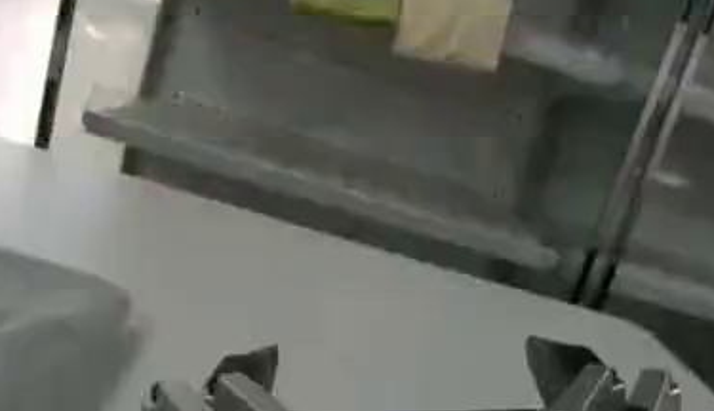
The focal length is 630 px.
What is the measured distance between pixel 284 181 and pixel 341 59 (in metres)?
0.461

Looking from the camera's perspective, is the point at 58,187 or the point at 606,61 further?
the point at 606,61

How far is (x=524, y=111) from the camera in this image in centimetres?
149.4

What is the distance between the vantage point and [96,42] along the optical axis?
1179mm

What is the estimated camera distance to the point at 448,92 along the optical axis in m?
1.498

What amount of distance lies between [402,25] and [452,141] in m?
0.479

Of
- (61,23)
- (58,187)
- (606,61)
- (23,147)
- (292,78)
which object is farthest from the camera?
(292,78)

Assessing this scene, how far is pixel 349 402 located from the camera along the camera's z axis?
1.094ft

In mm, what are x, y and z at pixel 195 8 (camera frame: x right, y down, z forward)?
(-368, -450, 1479)

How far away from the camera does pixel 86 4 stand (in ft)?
3.666

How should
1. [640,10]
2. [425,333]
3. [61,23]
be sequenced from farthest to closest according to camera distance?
[640,10], [61,23], [425,333]

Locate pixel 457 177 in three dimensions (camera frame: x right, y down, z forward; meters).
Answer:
(0.248, -0.066, 1.536)

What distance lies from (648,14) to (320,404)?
1270 millimetres

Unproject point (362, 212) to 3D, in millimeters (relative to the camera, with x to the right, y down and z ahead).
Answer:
(12, 13, 1172)

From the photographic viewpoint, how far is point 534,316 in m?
0.571

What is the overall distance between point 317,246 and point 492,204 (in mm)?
944

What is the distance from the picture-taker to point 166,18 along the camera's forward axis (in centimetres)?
148.0

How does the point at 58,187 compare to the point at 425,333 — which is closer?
the point at 425,333

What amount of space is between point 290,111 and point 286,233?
96.6 centimetres

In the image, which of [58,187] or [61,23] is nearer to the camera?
[58,187]

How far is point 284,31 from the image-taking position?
148.5 centimetres

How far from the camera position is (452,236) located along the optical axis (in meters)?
1.170

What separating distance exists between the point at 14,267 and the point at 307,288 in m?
0.213
